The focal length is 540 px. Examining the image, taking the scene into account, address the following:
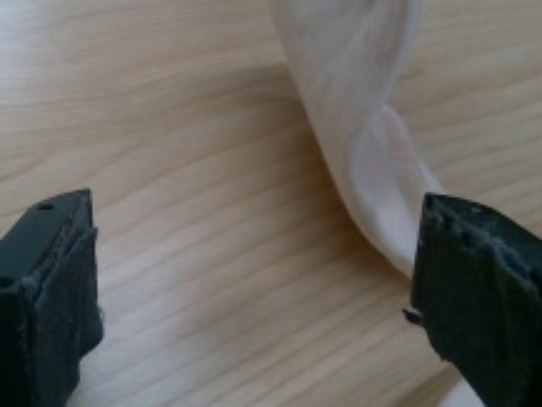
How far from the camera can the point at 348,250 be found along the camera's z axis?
152 mm

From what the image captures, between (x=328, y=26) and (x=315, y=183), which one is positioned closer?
(x=328, y=26)

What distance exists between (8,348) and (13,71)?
0.348 feet

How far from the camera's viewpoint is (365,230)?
14.0cm

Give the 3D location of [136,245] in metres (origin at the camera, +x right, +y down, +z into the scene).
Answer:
(-0.032, 0.010, 0.126)

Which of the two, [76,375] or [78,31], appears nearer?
[76,375]

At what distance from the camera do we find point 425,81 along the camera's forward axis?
0.22 m

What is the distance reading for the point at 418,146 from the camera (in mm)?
195

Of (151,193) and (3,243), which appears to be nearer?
(3,243)

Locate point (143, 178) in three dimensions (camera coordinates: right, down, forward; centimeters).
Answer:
(-3.3, -0.6, 13.9)

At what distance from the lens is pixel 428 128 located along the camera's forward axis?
204 millimetres

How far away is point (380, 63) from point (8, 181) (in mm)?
86

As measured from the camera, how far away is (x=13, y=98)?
137 mm

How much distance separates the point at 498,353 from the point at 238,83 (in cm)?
12.4

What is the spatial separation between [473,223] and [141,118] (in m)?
0.10

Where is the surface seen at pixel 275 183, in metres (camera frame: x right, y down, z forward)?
(0.001, -0.006, 0.157)

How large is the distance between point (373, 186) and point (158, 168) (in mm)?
55

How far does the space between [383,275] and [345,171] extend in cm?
3.9

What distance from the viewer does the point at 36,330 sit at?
62 mm

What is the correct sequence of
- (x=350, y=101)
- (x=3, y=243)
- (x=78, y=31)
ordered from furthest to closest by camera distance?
(x=78, y=31) > (x=350, y=101) > (x=3, y=243)

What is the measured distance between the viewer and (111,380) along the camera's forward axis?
105 millimetres

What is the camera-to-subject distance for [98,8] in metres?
0.17

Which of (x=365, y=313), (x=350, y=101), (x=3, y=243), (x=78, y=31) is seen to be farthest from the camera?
(x=78, y=31)
